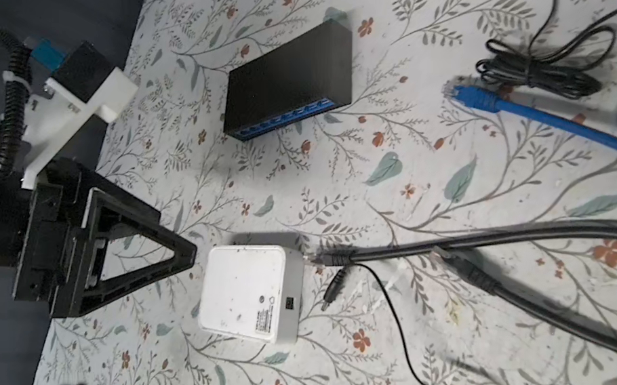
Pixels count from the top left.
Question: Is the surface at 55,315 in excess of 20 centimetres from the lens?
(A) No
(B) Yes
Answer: B

